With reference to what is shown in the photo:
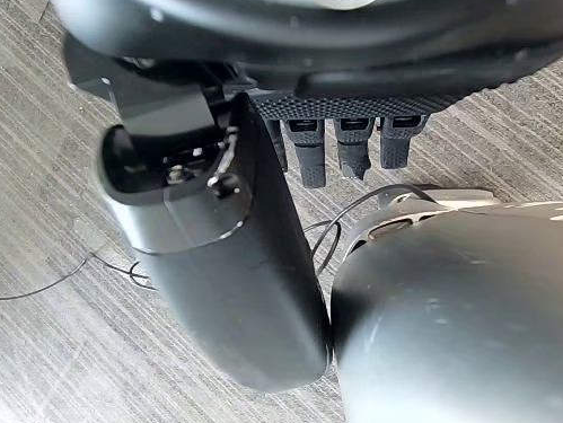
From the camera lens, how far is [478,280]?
0.242ft

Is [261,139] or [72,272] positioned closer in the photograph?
[261,139]

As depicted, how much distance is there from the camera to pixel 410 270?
0.291 ft

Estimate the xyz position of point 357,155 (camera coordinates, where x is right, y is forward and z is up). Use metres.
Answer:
(0.040, 0.181, 0.031)

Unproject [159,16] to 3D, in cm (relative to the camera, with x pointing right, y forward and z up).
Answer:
(-1.5, 4.5, 2.5)

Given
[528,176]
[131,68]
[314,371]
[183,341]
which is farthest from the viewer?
[183,341]

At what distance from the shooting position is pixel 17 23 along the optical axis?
0.801 meters

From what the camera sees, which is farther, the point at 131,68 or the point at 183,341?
the point at 183,341

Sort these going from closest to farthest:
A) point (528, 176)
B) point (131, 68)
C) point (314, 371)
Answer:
point (131, 68), point (314, 371), point (528, 176)

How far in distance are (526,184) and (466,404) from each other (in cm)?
59.4

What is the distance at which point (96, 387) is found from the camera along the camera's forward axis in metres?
0.869

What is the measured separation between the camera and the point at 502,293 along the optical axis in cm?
6.8

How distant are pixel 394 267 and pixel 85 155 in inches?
32.75

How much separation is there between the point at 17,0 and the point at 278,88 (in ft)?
3.390

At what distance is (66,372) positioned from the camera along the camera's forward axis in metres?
0.899

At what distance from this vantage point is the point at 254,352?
77mm

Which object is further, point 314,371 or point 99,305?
point 99,305

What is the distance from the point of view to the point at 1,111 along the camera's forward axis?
85.2 centimetres

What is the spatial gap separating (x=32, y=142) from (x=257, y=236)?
96.3 cm

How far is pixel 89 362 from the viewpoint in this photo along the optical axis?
2.837 feet

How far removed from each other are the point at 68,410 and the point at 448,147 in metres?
1.070

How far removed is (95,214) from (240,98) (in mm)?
830

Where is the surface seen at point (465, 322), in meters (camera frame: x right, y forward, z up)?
(0.037, 0.067, -0.022)
